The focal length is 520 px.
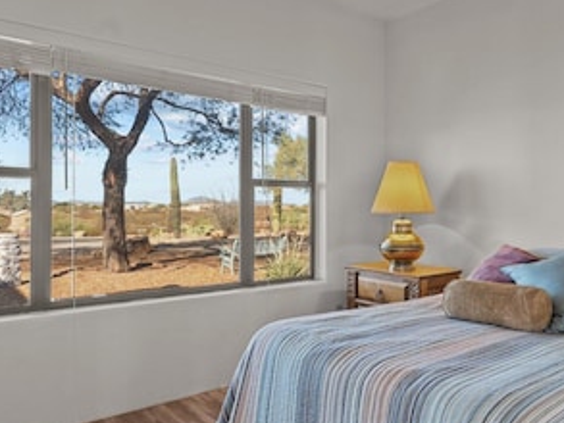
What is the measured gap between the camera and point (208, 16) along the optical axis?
3263 mm

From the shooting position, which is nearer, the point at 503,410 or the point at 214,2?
the point at 503,410

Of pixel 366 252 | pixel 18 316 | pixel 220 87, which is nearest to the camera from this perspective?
pixel 18 316

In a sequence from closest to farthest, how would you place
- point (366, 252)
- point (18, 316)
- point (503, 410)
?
point (503, 410) < point (18, 316) < point (366, 252)

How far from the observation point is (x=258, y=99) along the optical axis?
3.49m

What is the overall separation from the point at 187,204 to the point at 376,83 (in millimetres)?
1744

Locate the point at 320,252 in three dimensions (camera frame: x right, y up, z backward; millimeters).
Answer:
(307, -303, -3819)

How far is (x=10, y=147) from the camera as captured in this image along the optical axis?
285cm

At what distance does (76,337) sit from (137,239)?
655 millimetres

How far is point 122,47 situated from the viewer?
299 centimetres

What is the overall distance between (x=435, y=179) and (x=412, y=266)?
2.25ft

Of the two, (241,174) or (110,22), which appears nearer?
(110,22)

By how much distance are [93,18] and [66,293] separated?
4.79 ft

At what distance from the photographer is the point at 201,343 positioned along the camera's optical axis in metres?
3.27

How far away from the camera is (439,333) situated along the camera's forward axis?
1.88 meters

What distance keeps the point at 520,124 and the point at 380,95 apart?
1.27 metres

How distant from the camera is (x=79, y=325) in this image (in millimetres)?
2909

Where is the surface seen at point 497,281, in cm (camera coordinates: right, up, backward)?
(101, -33, -231)

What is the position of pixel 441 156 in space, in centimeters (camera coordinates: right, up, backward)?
(116, 39, -361)

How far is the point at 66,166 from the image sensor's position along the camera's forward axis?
2.96m

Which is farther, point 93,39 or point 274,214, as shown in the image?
point 274,214

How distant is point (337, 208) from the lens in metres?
3.84

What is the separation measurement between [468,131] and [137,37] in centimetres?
212
